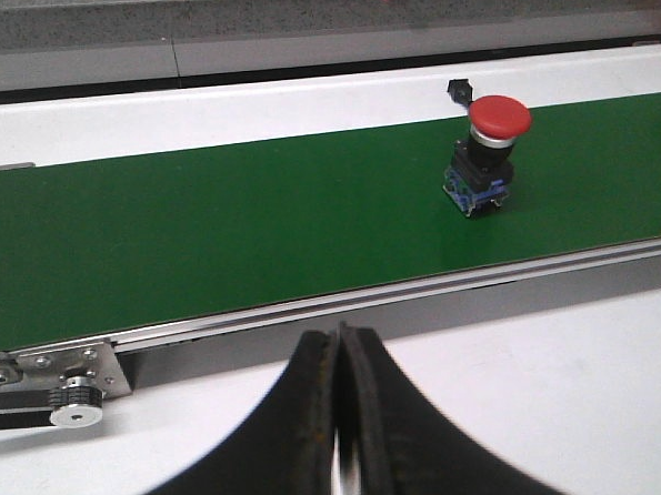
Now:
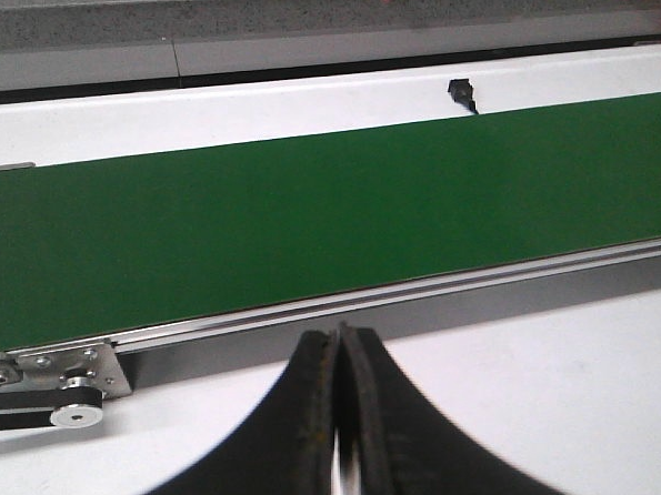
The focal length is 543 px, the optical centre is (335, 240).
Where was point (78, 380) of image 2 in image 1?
[78, 379]
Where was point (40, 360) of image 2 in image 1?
[40, 359]
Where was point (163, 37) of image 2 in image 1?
[163, 37]
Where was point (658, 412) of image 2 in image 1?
[656, 412]
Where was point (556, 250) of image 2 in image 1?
[554, 250]
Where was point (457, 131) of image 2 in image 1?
[456, 131]
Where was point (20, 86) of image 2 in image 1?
[20, 86]
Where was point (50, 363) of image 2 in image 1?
[50, 363]
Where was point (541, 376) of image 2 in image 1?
[540, 376]
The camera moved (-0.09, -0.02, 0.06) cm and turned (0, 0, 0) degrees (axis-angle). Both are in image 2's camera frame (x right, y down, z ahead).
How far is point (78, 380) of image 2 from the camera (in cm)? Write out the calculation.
Match in image 1: (78, 379)
Lens distortion: small
Corrected for the turn = (78, 379) rotated by (0, 0, 0) degrees = (78, 379)
Shift in y = 379 − 380 = -1 px, too small to triangulate
Depth ≈ 31.9 cm
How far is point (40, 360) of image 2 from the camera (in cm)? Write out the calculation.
Match in image 1: (40, 359)
Lens distortion: small
Corrected for the turn = (40, 359) rotated by (0, 0, 0) degrees = (40, 359)
Shift in y = 359 − 360 = -1 px, too small to triangulate
Depth ≈ 30.5 cm
